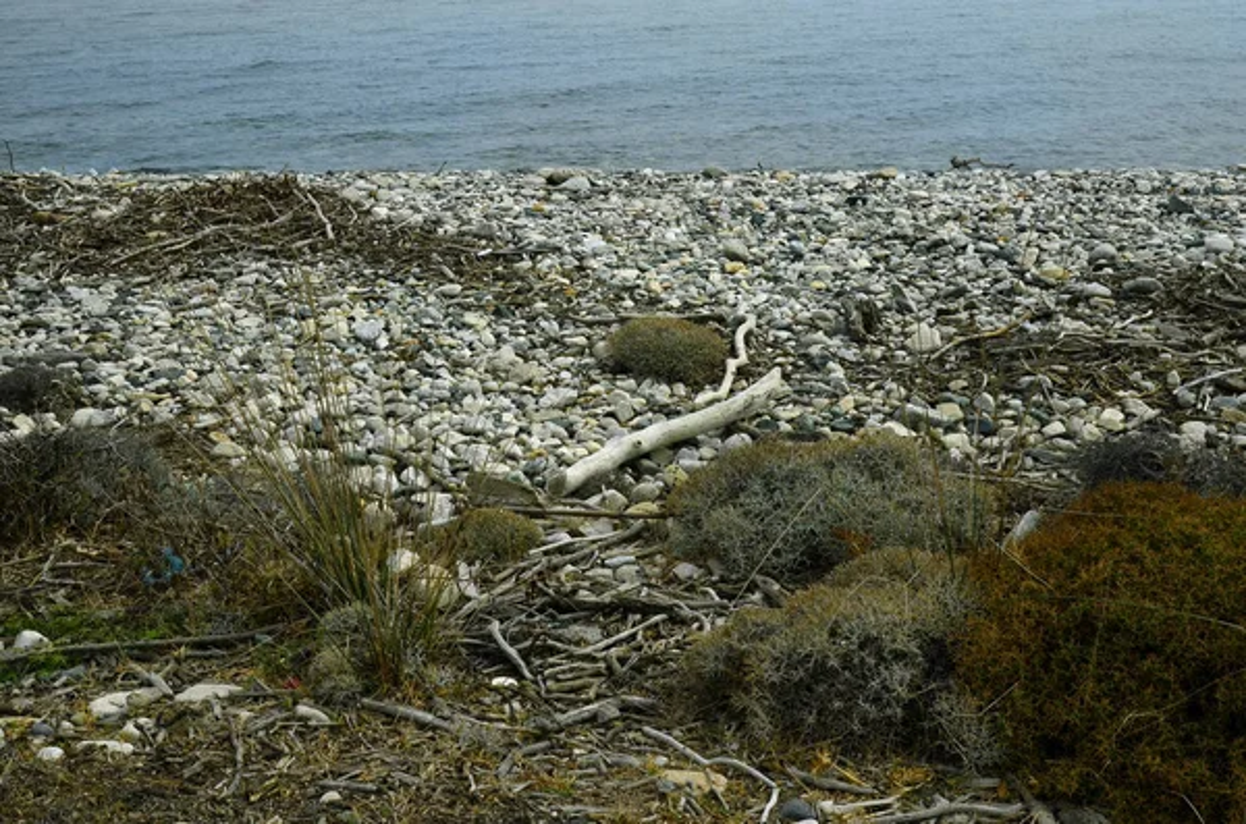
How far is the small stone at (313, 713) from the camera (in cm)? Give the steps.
Endpoints: (294, 707), (332, 723)
Actual size: about 14.8 cm
Apparent size = sqrt((332 - 294)^2 + (723 - 707)^2) = 41 px
Focal length: about 1340 px
Distance from the camera = focal length * actual size / apparent size = 1340 * 14.8 / 41 = 483.7 cm
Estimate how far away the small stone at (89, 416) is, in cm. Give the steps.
Endpoints: (69, 420), (116, 416)
Actual size: about 28.8 cm
Apparent size = sqrt((116 - 69)^2 + (420 - 416)^2) = 47 px
Distance from the camera = focal length * actual size / apparent size = 1340 * 28.8 / 47 = 821.1 cm
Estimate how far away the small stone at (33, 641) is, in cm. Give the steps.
Endpoints: (11, 645), (49, 640)
Actual size: about 15.1 cm
Apparent size = sqrt((49 - 11)^2 + (645 - 640)^2) = 38 px
Distance from the camera = focal length * actual size / apparent size = 1340 * 15.1 / 38 = 532.5 cm
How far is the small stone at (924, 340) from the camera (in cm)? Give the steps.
Endpoints: (905, 342), (943, 342)
Actual size: about 28.1 cm
Apparent size = 943 - 905 = 38 px
Distance from the camera = focal length * actual size / apparent size = 1340 * 28.1 / 38 = 990.9 cm
